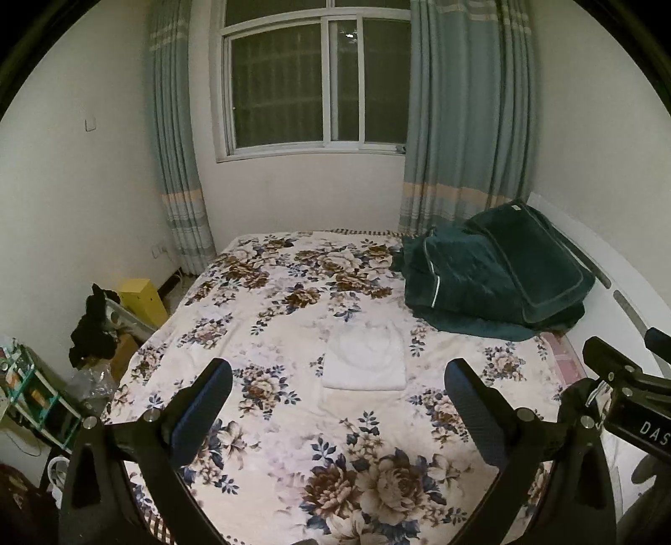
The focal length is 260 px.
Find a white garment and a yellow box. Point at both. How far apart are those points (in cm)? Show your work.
White garment: pixel (365, 359), depth ≈ 79.6 cm
Yellow box: pixel (143, 299), depth ≈ 138.1 cm
Gap across the image ≈ 141.7 cm
Depth gap = 138.1 - 79.6 = 58.5 cm
Distance = √(gap across the image² + depth gap²) = √(141.7² + 58.5²) = 153.3 cm
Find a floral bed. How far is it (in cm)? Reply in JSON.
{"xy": [268, 335], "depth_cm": 87.1}
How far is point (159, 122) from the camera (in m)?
1.30
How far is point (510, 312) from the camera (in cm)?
82.3
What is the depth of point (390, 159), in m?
1.47
